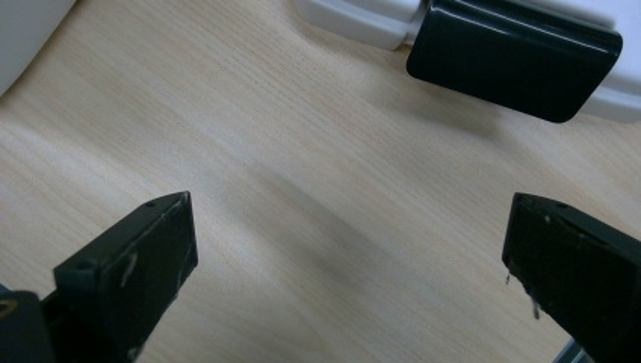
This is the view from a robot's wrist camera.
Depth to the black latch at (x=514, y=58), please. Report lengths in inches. around 4.5 inches
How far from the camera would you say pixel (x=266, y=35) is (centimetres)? around 14.1 centimetres
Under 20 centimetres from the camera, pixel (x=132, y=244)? yep
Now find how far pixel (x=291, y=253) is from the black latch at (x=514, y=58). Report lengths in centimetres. around 11.5 centimetres
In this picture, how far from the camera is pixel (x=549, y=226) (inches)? around 3.0 inches
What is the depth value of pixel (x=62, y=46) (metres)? around 0.139 metres
